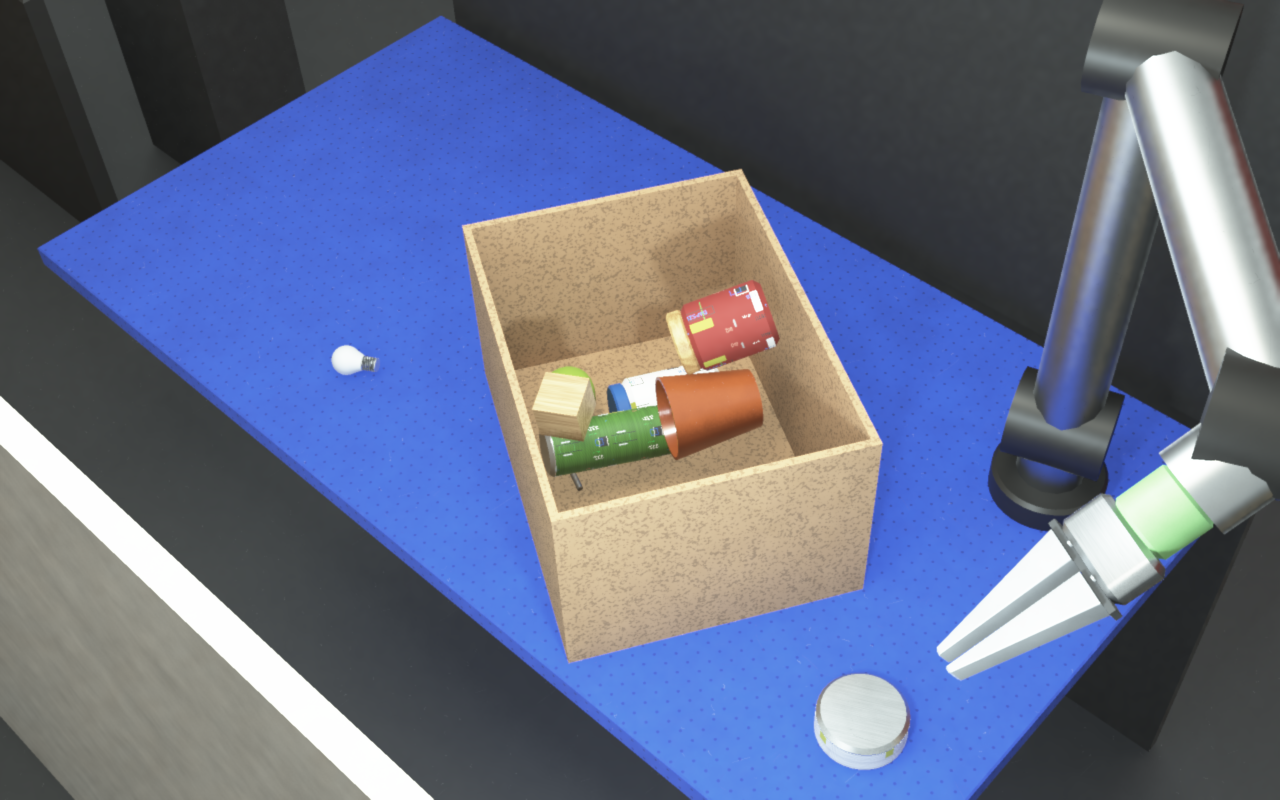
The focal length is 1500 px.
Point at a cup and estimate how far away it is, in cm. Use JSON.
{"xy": [707, 409], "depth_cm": 144.2}
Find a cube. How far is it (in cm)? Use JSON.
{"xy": [564, 406], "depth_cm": 145.4}
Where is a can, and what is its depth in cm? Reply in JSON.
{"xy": [861, 721], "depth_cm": 134.8}
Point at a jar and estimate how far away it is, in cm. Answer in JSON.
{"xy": [723, 327], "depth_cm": 142.8}
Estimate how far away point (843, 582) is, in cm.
146.9
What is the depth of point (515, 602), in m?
1.490
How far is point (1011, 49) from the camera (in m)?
1.538
